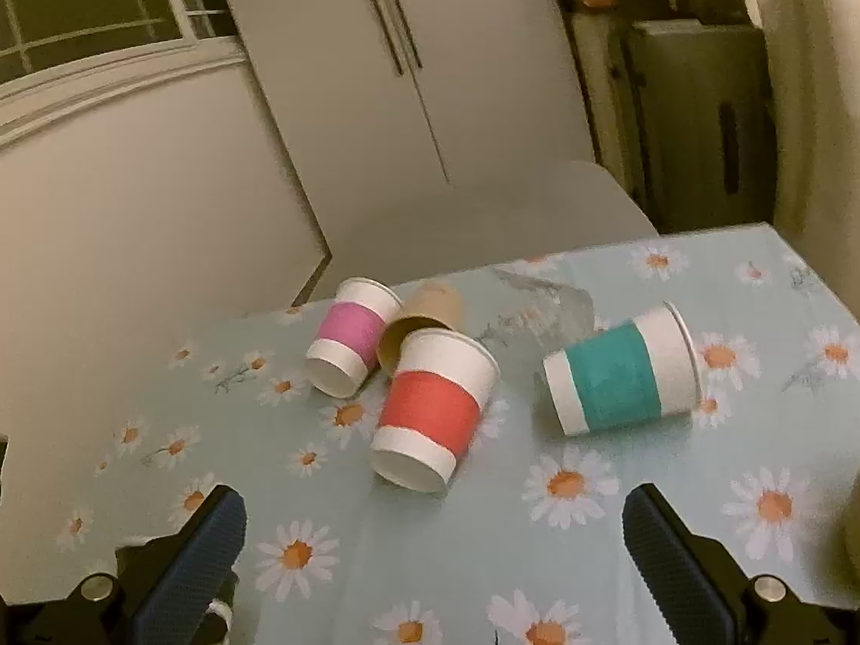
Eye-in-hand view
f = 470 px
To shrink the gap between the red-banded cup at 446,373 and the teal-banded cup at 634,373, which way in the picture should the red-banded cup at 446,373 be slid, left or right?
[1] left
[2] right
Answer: 2
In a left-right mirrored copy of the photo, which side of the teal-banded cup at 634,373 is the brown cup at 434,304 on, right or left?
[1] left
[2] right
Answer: 2
